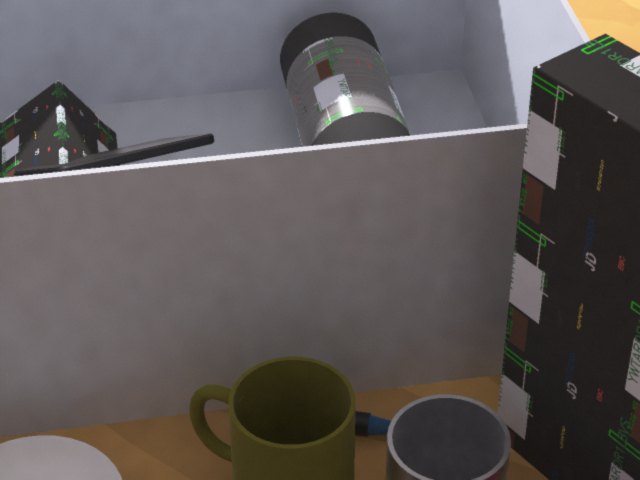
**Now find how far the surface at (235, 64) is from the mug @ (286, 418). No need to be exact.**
0.45 m

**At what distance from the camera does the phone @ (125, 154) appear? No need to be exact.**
1.12 m

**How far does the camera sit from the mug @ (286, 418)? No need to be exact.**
1.00 m

